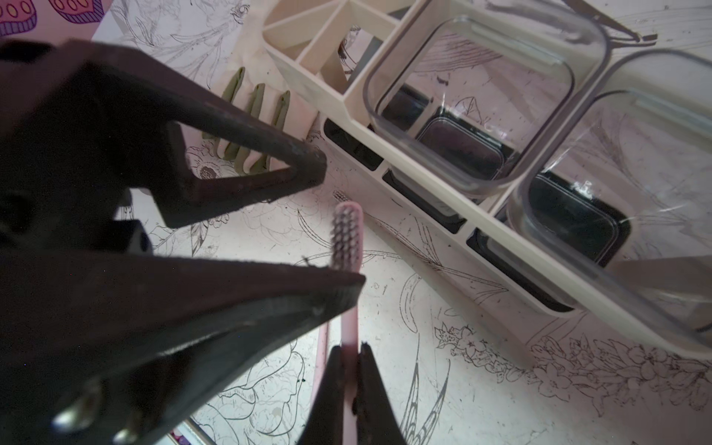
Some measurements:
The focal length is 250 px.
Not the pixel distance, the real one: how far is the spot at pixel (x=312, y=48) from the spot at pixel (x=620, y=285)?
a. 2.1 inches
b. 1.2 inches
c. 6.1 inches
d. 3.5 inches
c
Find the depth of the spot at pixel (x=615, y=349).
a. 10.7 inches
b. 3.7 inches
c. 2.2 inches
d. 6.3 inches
d
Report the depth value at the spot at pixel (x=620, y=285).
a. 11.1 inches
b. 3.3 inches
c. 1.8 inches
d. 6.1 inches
b
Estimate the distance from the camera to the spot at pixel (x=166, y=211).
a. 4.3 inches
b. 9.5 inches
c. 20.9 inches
a
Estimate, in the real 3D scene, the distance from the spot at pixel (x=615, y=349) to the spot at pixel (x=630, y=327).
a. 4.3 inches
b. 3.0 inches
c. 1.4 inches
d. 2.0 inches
a
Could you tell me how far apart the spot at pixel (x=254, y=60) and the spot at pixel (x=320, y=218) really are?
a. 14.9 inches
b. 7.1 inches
b
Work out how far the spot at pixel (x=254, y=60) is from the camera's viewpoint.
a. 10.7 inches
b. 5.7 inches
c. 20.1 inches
a
